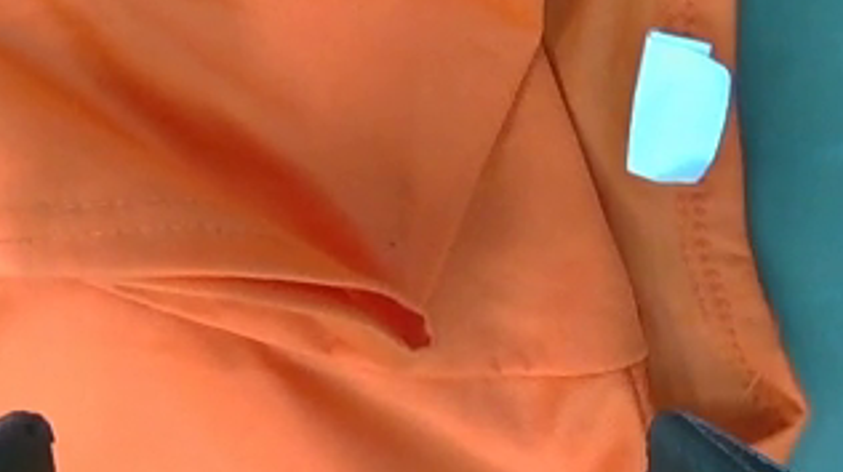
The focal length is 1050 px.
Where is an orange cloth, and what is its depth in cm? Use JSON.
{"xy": [174, 4], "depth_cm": 22.1}
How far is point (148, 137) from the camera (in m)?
0.22
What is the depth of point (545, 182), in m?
0.21
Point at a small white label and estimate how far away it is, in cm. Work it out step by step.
Location: (678, 121)
Edge pixels: (668, 181), (691, 42)
Apparent size = √((691 - 668)² + (181 - 42)²) = 141 px
True size ≈ 2.6 cm
Distance from the camera = focal length × true size / apparent size = 1050 × 2.6 / 141 = 19.4 cm
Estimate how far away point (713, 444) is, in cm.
12.8
